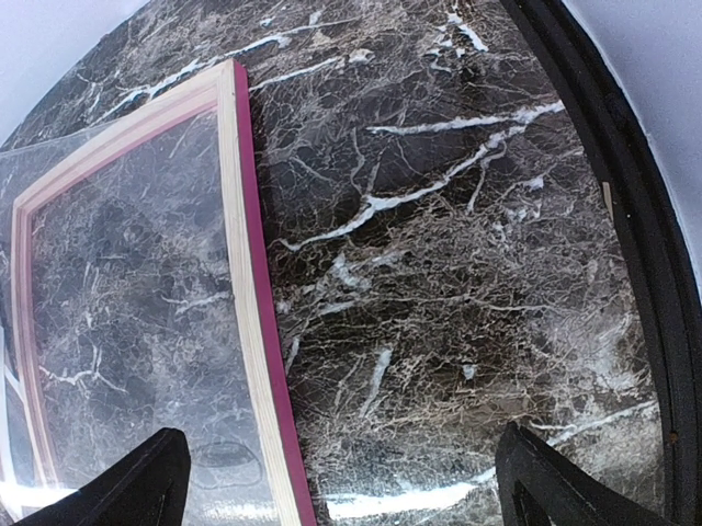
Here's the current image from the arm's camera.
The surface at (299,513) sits 7.3 inches from the camera.
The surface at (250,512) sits 8.4 inches from the camera.
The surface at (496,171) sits 7.4 inches from the camera.
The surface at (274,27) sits 9.6 inches from the camera.
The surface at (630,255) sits 6.3 inches from the camera.
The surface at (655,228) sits 6.2 inches from the camera.
